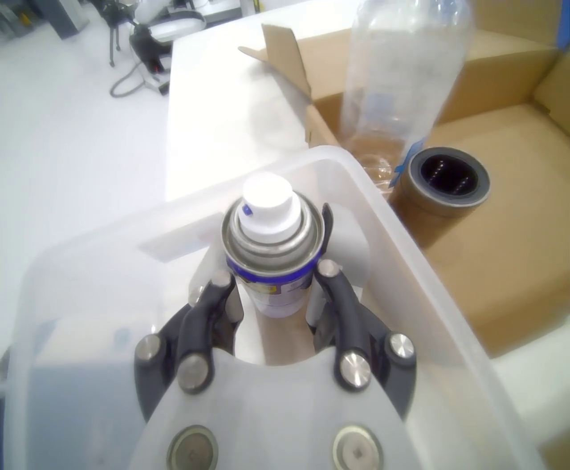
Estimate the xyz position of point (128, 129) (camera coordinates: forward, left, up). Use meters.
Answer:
(1.644, 1.176, 0.779)

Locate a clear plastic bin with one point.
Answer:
(387,215)

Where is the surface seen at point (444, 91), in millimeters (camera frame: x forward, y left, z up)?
(109, -91, 74)

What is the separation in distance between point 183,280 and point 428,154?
8.83 inches

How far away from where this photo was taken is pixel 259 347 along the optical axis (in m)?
0.164

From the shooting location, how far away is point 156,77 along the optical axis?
6.303 ft

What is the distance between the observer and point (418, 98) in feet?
0.362

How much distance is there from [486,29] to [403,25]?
35.0 centimetres

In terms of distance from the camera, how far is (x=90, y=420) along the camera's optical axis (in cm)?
15.9

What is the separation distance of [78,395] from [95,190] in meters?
1.633

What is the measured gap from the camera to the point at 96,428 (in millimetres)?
156

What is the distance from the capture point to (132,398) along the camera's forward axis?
16.3 cm

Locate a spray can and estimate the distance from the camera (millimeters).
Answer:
(271, 231), 76 millimeters

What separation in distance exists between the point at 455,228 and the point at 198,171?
279mm

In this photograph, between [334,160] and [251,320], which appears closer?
[334,160]

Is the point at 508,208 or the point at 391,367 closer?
the point at 391,367

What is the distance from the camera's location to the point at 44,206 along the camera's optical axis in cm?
138.8

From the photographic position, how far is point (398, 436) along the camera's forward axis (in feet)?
0.150
